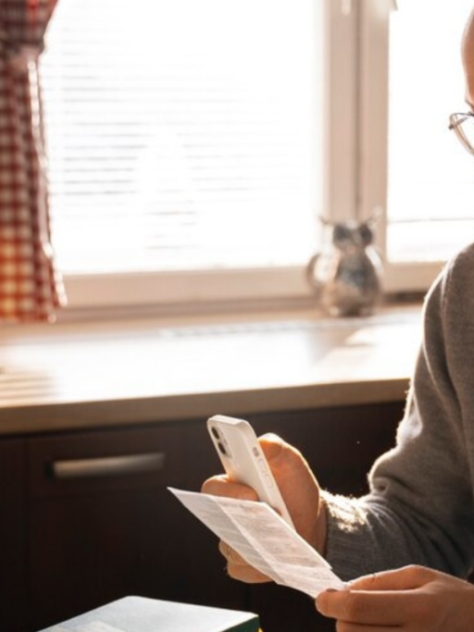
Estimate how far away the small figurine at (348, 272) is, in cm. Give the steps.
Edge pixels: (345, 220), (345, 316)
Real size ≈ 19.3 cm
Size in pixels = 316 − 220 = 96 px
Focal length ≈ 1390 px
Distance from the camera = focal length × real size / size in pixels = 1390 × 19.3 / 96 = 279.4 cm
